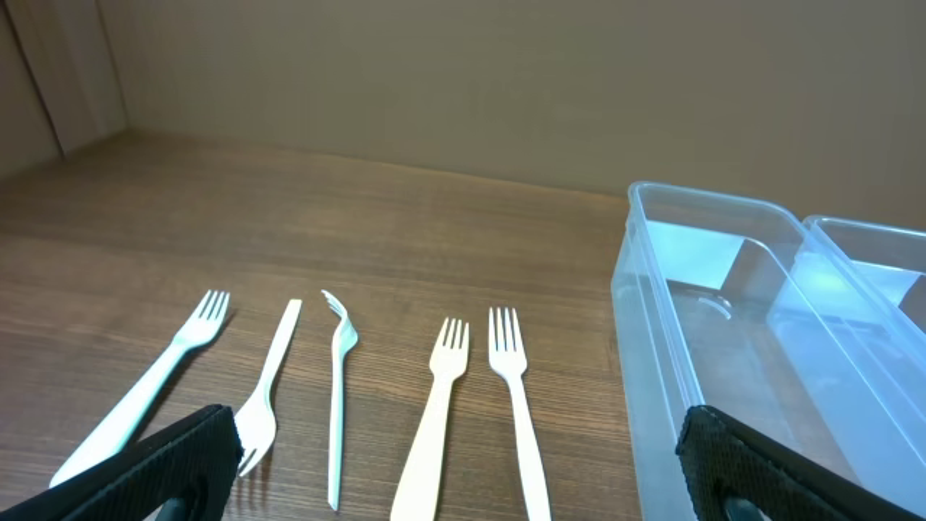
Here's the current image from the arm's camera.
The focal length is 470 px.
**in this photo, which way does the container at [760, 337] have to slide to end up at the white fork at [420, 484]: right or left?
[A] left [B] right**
[A]

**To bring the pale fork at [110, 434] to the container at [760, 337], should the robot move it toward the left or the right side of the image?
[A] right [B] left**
[A]

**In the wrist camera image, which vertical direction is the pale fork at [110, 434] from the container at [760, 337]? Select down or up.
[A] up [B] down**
[B]

